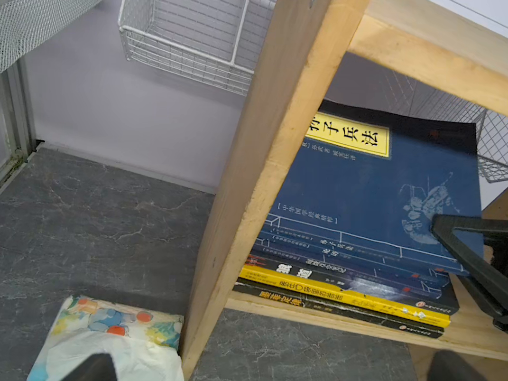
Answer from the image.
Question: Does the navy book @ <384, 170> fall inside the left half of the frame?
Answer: no

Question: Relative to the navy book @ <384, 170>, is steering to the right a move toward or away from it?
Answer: toward

